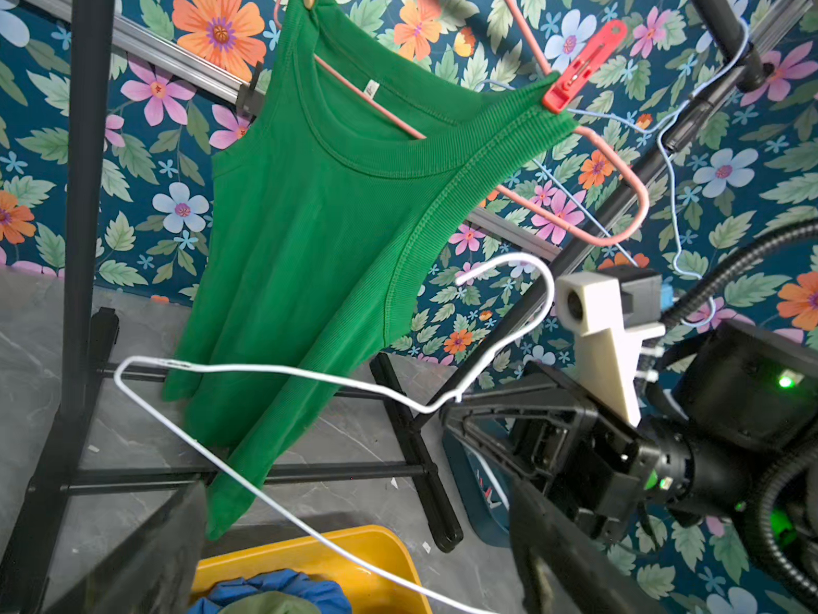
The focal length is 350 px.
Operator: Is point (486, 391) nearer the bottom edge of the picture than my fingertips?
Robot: No.
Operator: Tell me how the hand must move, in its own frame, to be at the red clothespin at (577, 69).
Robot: 12.3cm to the right, then 11.0cm up, then 17.2cm forward.
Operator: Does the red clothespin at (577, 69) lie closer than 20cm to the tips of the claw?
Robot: No.
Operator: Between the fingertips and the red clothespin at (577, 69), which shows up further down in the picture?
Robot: The fingertips.
